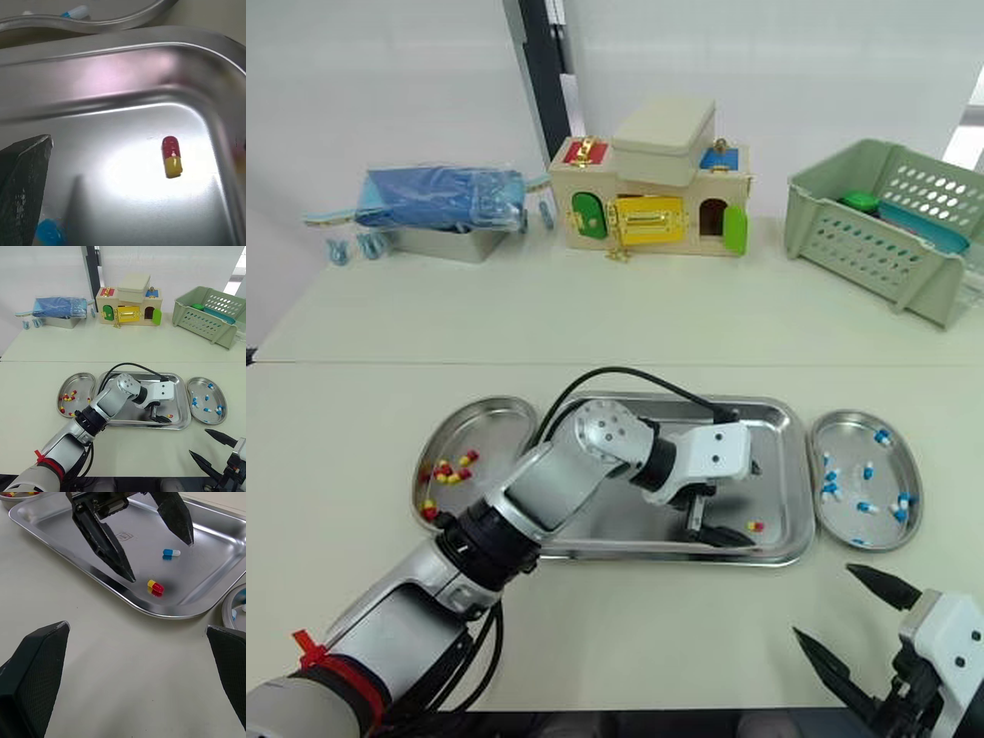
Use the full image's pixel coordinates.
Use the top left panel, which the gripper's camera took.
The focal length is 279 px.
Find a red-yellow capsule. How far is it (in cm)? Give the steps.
Pixel: (172, 156)
Opposite edges: (168, 136), (174, 177)
Apparent size = √((174 - 168)² + (177 - 136)²) = 41 px
Real size ≈ 1.9 cm
Depth = focal length · real size / apparent size = 279 · 1.9 / 41 = 12.9 cm
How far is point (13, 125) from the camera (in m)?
0.145
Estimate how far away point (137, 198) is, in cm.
12.4
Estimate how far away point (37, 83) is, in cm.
14.3
